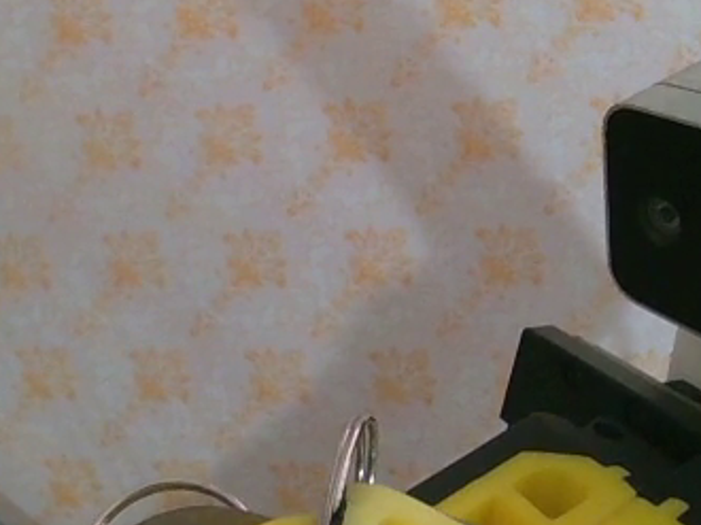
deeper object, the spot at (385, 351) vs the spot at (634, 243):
the spot at (385, 351)
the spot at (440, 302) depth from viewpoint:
63 cm
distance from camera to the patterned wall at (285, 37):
59 cm
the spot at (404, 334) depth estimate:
63 cm
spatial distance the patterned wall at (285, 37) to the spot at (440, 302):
22 cm
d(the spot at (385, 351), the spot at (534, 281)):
12 cm
